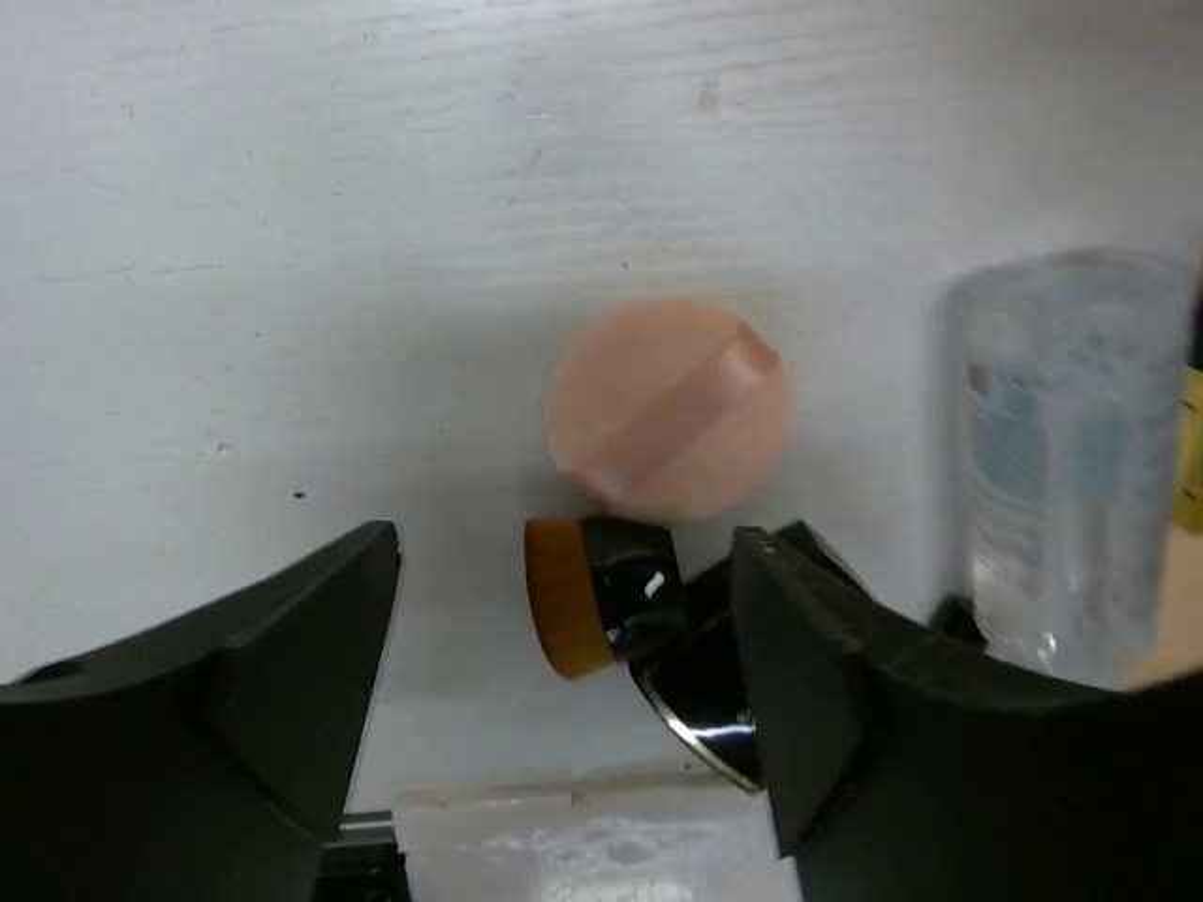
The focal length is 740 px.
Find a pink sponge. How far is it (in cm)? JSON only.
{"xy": [670, 403], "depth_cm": 17.4}
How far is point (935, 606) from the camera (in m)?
0.213
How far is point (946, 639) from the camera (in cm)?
8.8
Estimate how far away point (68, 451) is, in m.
0.186
